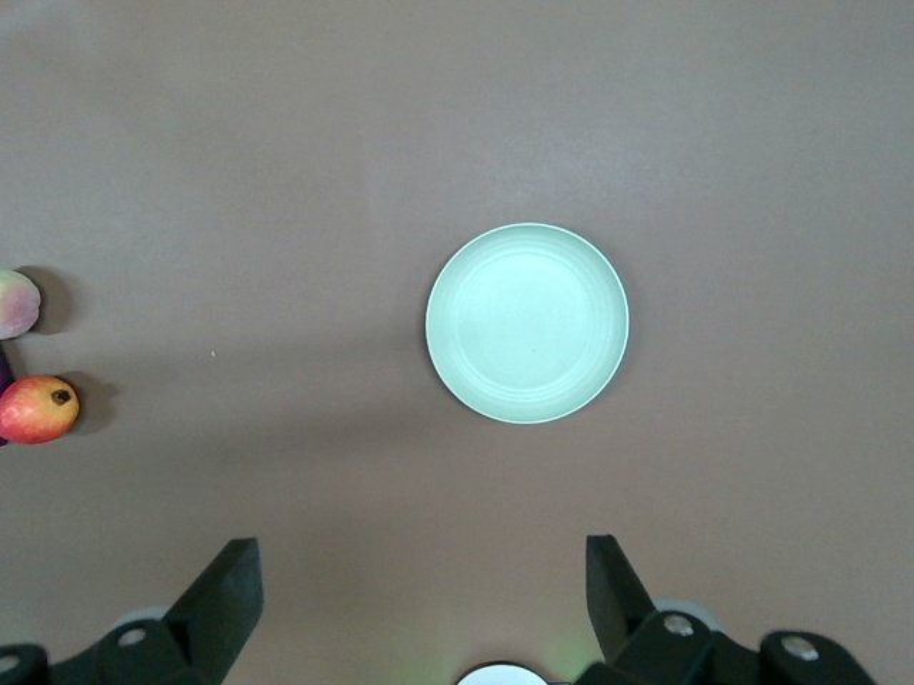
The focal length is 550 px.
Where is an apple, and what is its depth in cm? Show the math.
Position in the image: (39, 407)
Edge pixels: (39, 376), (39, 443)
Apparent size = 443 - 376 = 67 px
Real size ~ 7.5 cm
Distance = focal length * real size / apparent size = 550 * 7.5 / 67 = 61.6 cm
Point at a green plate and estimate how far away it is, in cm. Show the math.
Position in the image: (529, 307)
Edge pixels: (426, 323), (627, 323)
Apparent size = 627 - 426 = 201 px
Real size ~ 22.5 cm
Distance = focal length * real size / apparent size = 550 * 22.5 / 201 = 61.6 cm
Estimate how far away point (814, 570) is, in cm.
68.3
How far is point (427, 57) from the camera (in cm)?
58.7
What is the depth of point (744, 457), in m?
0.66
